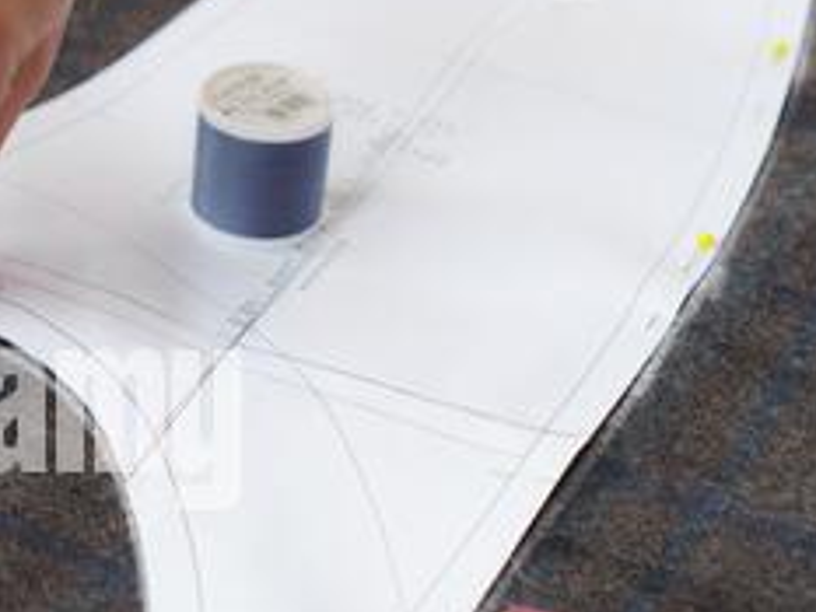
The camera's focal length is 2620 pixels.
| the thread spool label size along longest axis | 0.9 inches |
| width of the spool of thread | 0.9 inches |
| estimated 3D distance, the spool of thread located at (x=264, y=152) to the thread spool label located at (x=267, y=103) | 0.4 inches |
